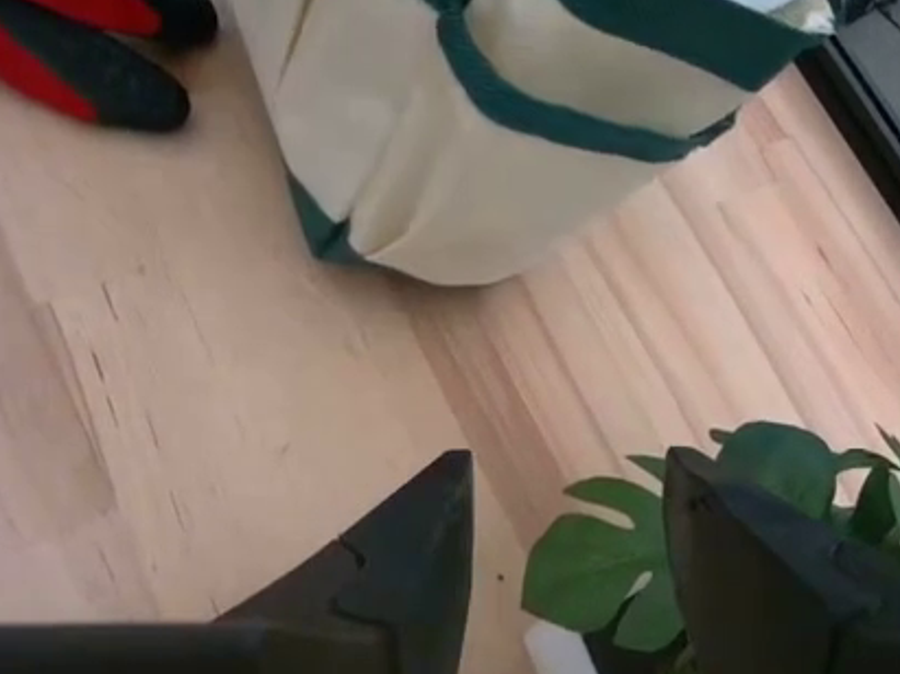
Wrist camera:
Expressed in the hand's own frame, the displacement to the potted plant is 9 mm right, 42 mm down and 27 mm forward.
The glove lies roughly 241 mm from the fingertips.
